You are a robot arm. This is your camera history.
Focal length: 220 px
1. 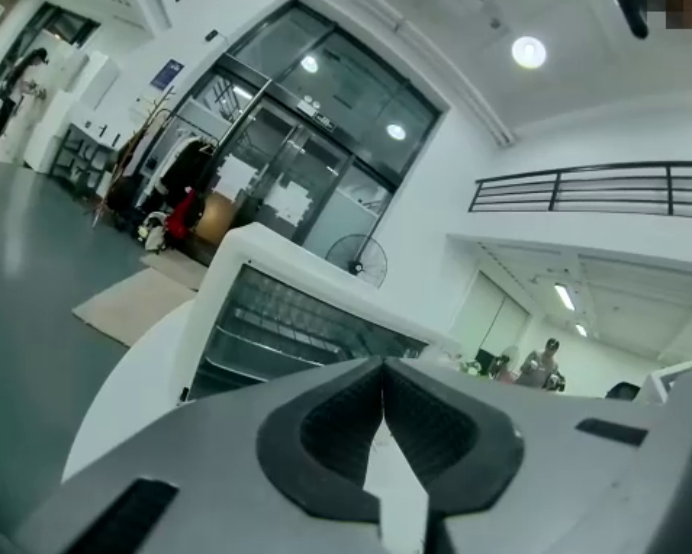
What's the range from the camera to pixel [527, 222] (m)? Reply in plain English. From the lens, pixel [527, 222] is about 2.22 m away.
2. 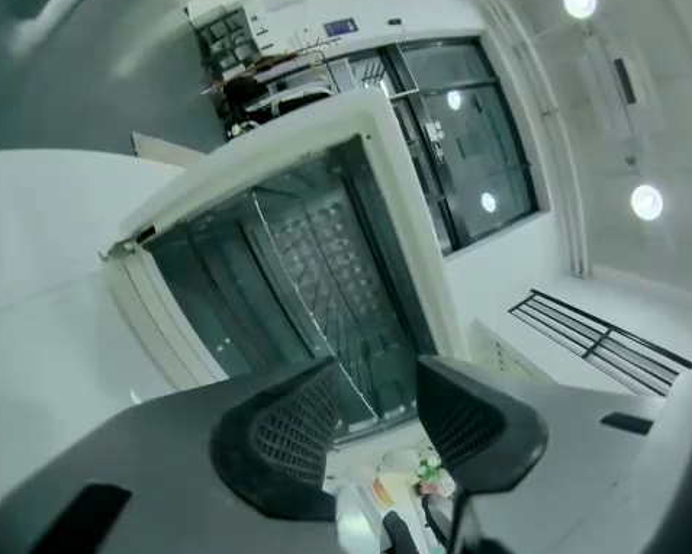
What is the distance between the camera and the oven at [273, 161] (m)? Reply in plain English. The range from the camera to the oven at [273, 161] is 0.13 m.
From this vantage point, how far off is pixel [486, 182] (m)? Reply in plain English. The depth of pixel [486, 182] is 2.83 m.
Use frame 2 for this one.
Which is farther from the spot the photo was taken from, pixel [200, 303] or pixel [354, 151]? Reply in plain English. Of the pair pixel [200, 303] and pixel [354, 151], the one farther out is pixel [200, 303].
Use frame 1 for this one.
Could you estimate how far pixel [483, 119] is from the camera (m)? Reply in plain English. Relative to the camera, pixel [483, 119] sits at a depth of 2.96 m.
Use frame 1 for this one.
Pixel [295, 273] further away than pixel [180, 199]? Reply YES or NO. NO
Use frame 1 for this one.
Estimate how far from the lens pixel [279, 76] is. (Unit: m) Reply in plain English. The z-distance from the camera to pixel [279, 76] is 2.36 m.
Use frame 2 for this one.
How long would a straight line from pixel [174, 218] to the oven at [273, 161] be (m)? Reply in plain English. A straight line from pixel [174, 218] to the oven at [273, 161] would be 0.09 m long.
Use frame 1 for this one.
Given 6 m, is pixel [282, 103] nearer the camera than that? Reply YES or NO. YES
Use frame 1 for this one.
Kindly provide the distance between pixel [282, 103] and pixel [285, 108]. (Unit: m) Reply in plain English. Pixel [282, 103] and pixel [285, 108] sit about 0.07 m from each other.
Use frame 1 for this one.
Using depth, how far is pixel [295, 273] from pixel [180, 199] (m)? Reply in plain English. The 3D distance between pixel [295, 273] and pixel [180, 199] comes to 2.84 m.
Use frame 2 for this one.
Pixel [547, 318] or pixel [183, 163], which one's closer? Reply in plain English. Pixel [183, 163] and pixel [547, 318] differ in depth, and the closer of them is pixel [183, 163].
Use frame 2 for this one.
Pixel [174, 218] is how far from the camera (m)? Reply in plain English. The estimated depth of pixel [174, 218] from the camera is 0.14 m.
